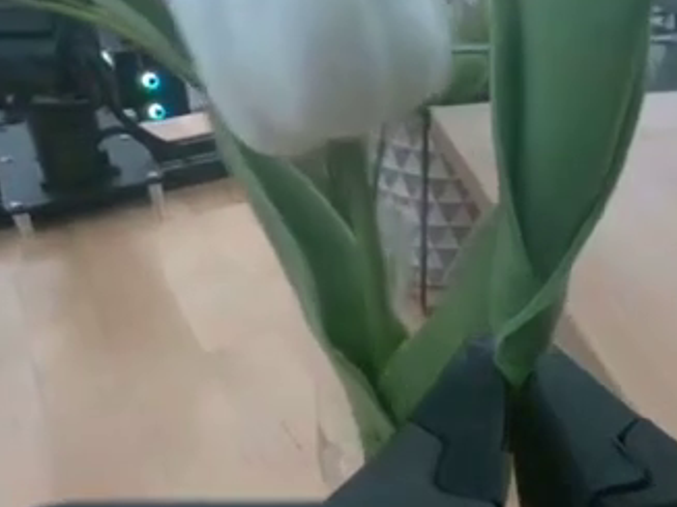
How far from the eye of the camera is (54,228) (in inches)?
23.11

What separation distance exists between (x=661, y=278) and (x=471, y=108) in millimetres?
186

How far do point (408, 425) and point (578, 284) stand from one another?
0.550 ft

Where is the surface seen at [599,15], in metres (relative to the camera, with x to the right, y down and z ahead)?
(0.031, -0.028, 0.076)

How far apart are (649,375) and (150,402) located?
0.986 feet

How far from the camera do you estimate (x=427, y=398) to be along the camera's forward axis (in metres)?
0.08

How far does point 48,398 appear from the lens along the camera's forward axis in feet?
1.35

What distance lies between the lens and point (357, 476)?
63 millimetres

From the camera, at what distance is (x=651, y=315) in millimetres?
204

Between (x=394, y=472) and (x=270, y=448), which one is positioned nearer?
(x=394, y=472)

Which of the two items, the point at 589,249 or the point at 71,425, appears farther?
the point at 71,425

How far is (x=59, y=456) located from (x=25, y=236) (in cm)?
26.0

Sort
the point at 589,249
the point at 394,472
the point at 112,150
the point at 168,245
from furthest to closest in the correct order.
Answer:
1. the point at 112,150
2. the point at 168,245
3. the point at 589,249
4. the point at 394,472

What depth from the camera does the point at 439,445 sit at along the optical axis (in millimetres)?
67

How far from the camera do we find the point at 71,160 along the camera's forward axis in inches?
23.48

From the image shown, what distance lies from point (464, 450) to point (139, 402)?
0.37 meters

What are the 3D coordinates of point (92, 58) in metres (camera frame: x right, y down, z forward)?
(-0.191, -0.154, 0.561)

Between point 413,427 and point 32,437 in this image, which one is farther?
point 32,437

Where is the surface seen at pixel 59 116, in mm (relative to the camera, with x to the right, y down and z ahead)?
(-222, -111, 577)

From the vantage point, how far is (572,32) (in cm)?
7.7

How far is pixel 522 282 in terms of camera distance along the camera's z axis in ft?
0.30

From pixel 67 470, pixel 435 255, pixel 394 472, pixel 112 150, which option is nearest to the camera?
pixel 394 472

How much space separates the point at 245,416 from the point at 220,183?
0.31m
